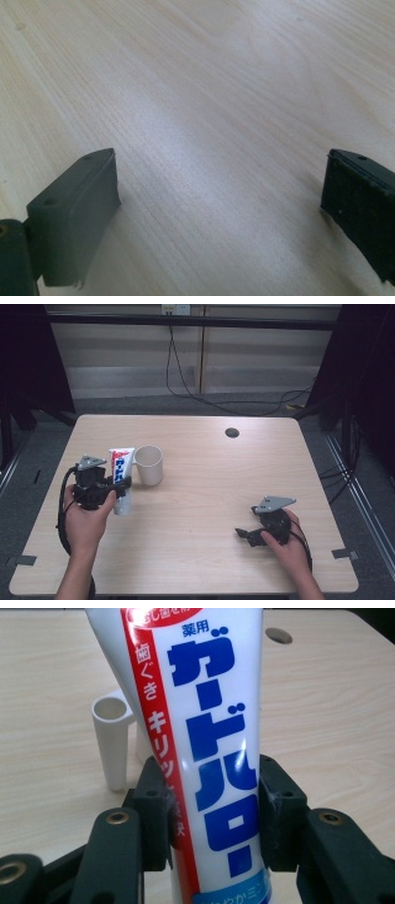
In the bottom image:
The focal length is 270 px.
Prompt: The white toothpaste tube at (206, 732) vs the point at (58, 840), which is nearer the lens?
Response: the white toothpaste tube at (206, 732)

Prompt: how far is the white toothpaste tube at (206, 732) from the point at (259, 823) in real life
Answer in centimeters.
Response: 3.4 cm

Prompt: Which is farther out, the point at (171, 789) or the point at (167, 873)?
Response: the point at (167, 873)

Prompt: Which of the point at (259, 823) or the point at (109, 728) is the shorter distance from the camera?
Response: the point at (259, 823)

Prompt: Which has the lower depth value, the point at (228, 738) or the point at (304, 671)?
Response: the point at (228, 738)

